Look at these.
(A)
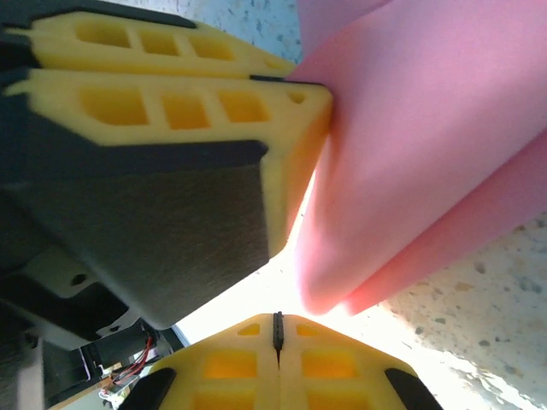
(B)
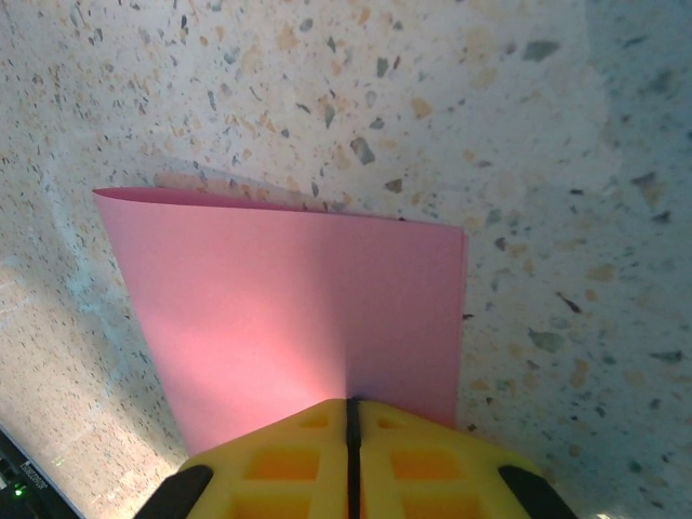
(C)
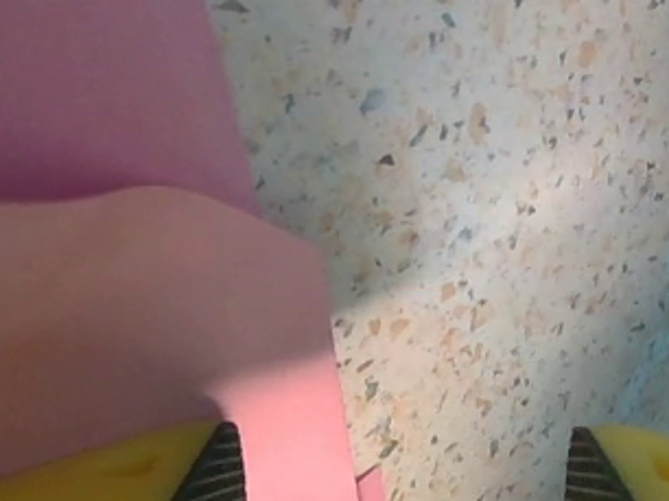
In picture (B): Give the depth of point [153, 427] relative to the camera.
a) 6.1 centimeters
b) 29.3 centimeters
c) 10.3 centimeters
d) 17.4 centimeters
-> d) 17.4 centimeters
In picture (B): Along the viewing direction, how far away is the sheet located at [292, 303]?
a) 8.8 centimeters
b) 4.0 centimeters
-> a) 8.8 centimeters
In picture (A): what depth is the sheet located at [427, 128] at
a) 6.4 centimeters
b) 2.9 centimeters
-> a) 6.4 centimeters
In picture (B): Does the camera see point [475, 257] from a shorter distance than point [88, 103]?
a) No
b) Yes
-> b) Yes
